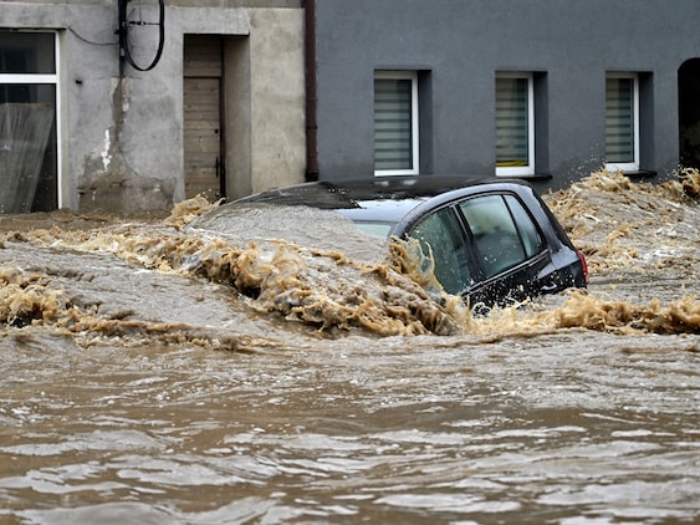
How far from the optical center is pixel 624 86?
1839 inches

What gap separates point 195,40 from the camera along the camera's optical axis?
1543 inches

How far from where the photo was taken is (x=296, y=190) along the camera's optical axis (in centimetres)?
1948

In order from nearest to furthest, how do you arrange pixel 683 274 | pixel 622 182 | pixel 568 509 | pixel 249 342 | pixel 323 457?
1. pixel 568 509
2. pixel 323 457
3. pixel 249 342
4. pixel 683 274
5. pixel 622 182

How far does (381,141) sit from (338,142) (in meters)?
1.84

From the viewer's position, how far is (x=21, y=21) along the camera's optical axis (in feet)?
116

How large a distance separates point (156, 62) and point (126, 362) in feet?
70.2

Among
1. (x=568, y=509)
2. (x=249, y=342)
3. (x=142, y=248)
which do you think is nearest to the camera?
(x=568, y=509)

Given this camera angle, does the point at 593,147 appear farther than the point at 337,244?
Yes

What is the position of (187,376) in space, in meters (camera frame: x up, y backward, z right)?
(-0.59, -14.43, -0.85)

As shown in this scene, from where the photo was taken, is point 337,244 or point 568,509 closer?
point 568,509

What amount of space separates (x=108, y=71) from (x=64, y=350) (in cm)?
2065

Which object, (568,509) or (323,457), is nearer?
(568,509)

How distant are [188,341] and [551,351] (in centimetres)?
233

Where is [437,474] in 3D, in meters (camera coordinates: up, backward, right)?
(-0.76, -9.93, 0.31)

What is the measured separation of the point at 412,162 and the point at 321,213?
24.3 metres

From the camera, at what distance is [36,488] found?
9808mm

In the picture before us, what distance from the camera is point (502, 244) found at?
56.5 ft

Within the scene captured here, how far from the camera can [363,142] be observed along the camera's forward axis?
40.1 meters

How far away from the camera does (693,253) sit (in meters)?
33.3

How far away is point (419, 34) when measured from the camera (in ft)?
134

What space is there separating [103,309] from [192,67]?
73.1 ft

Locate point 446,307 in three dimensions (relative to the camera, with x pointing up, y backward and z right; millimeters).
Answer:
(-262, -16007, 559)
